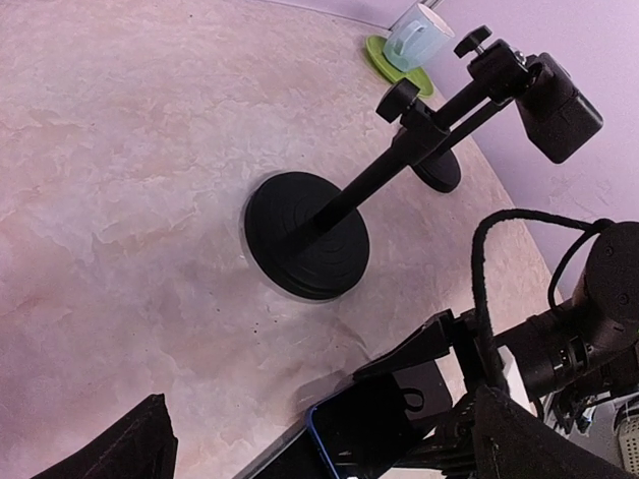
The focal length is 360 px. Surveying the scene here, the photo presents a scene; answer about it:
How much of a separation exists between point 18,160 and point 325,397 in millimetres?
281

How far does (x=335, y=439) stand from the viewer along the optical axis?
217 mm

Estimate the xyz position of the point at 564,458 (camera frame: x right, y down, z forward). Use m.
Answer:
(0.051, 0.045, 0.053)

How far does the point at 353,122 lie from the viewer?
41.7 centimetres

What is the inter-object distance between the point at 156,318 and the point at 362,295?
0.172m

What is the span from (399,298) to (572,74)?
22.39 inches

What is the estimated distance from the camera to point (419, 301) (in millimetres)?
342

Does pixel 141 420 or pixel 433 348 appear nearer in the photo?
pixel 141 420

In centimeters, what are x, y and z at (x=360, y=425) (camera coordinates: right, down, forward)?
(2.9, 13.1, 22.9)

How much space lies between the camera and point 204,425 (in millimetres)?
191

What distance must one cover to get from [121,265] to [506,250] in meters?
0.508

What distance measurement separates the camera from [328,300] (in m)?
0.284

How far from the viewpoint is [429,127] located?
188 millimetres

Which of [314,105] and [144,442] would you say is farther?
[314,105]

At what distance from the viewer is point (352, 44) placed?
0.530m

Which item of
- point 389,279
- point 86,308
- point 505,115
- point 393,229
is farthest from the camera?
point 505,115

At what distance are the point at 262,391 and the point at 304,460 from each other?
0.181 ft

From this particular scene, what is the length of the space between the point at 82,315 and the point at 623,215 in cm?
79.5

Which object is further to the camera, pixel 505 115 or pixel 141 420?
pixel 505 115

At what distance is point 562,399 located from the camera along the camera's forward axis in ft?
1.360

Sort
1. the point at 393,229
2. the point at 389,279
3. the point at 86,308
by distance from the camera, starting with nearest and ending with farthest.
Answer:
the point at 86,308 → the point at 389,279 → the point at 393,229

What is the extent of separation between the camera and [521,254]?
533mm

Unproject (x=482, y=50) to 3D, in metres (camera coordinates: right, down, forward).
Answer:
(0.083, -0.096, 0.152)
